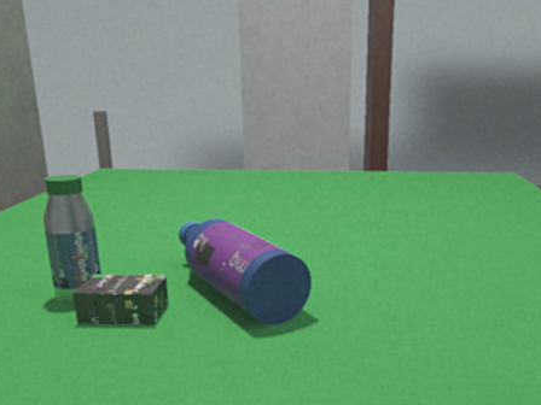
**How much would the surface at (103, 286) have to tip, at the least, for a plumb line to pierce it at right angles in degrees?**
0

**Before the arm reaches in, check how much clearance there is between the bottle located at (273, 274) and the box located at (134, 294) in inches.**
1.3

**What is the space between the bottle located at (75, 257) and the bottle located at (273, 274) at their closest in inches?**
3.1

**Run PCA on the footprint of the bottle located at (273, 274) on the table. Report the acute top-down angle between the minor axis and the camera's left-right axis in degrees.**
29

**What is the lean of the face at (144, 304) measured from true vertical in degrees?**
0

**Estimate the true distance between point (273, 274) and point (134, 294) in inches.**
4.6

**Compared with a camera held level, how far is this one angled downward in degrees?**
13

